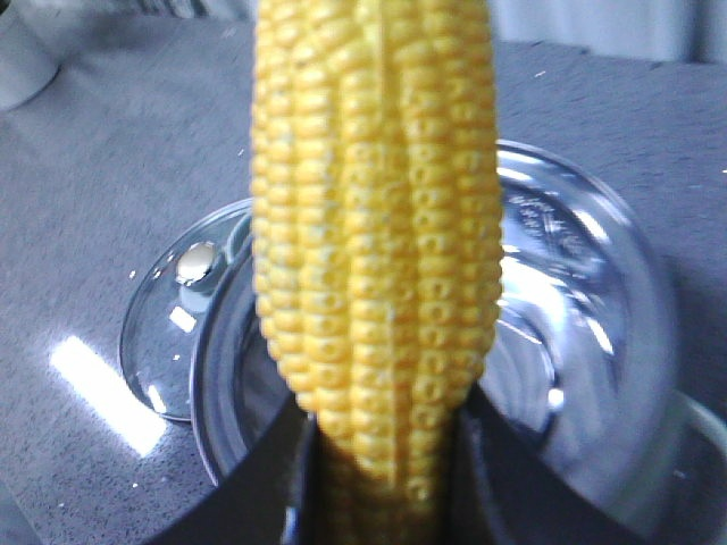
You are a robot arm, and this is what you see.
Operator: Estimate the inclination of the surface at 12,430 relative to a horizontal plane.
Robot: 0 degrees
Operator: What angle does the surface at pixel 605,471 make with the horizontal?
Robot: 17 degrees
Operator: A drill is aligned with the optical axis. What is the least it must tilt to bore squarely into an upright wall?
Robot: 48 degrees
